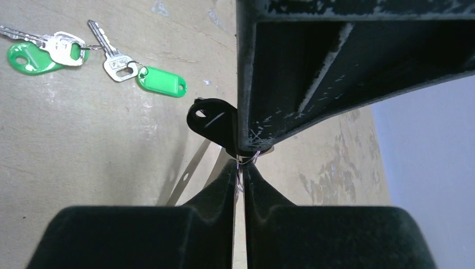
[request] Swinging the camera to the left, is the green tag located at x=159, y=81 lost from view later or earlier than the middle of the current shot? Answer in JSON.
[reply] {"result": "later"}
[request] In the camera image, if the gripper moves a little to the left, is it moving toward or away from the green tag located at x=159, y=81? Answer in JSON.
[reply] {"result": "toward"}
